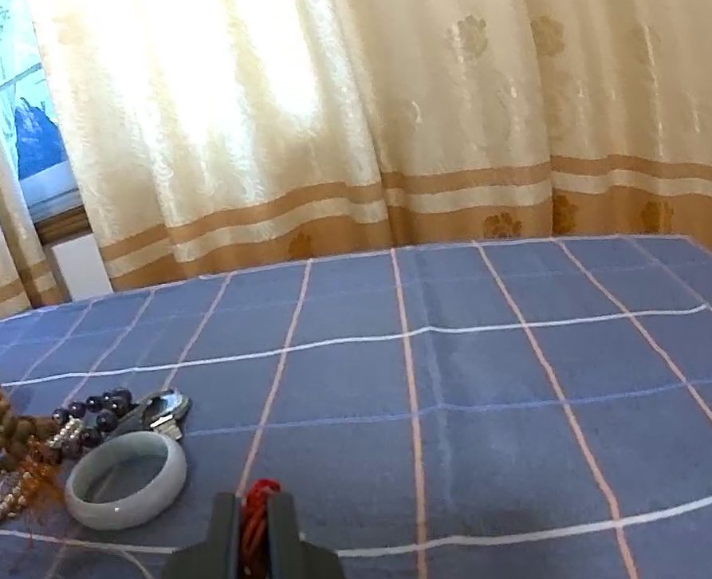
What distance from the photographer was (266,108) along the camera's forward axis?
2.662 ft

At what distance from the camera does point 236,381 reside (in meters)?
0.329

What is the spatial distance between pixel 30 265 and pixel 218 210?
1.492 ft

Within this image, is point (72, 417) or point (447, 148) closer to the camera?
point (72, 417)

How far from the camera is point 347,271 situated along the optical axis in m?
0.489

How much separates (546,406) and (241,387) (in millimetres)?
198

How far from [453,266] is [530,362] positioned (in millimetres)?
178

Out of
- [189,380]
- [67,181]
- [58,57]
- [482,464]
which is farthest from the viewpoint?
[67,181]

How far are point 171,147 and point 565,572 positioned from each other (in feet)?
2.666

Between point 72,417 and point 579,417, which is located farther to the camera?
point 72,417

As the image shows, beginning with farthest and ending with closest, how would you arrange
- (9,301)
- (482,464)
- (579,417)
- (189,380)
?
(9,301) → (189,380) → (579,417) → (482,464)

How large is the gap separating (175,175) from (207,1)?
1.050ft

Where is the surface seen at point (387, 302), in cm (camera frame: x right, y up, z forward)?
(2.7, -1.1, 41.1)

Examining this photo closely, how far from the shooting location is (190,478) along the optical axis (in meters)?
0.238

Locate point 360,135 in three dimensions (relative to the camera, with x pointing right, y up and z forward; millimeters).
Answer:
(17, 257, 789)

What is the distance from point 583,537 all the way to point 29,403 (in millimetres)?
417

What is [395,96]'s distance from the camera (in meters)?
0.792

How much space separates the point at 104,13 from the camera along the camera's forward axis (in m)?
0.703

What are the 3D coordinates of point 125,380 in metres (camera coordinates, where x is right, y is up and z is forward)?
(-0.184, -0.070, 0.356)

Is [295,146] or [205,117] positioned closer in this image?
[205,117]

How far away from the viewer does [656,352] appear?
28.9cm

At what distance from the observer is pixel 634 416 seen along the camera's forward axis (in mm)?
237

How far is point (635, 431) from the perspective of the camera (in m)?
0.226
